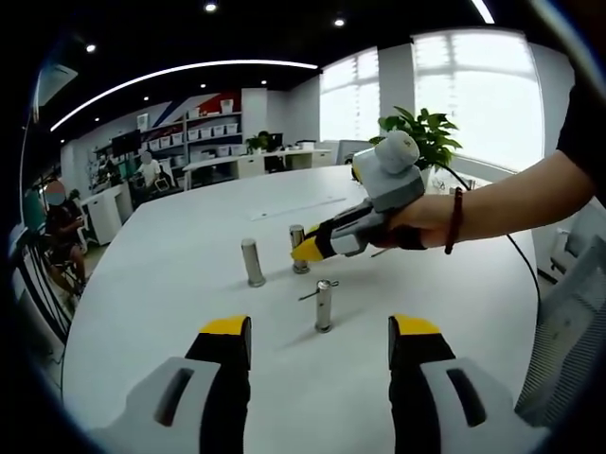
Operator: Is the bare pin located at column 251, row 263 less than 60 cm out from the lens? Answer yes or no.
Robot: yes
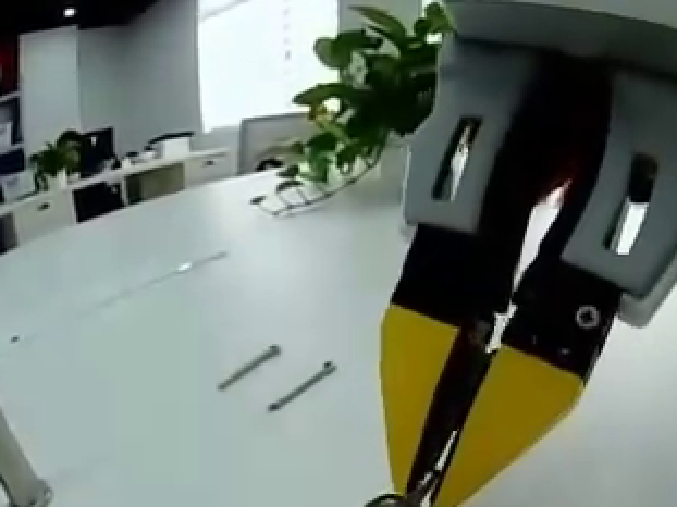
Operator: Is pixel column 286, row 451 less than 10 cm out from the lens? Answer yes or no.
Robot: no
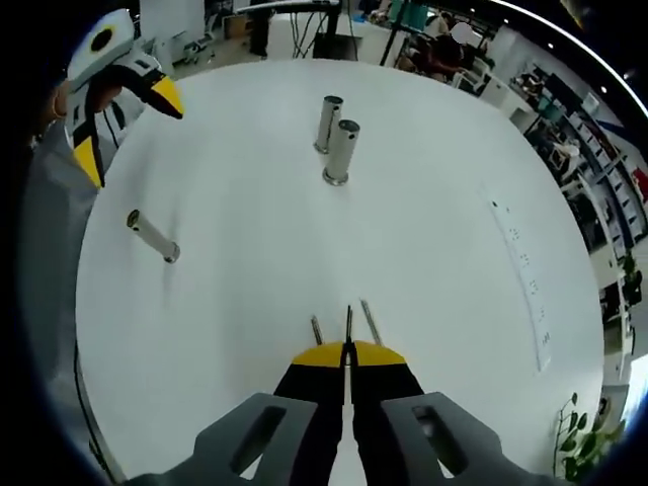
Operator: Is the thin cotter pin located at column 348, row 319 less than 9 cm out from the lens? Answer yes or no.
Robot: no
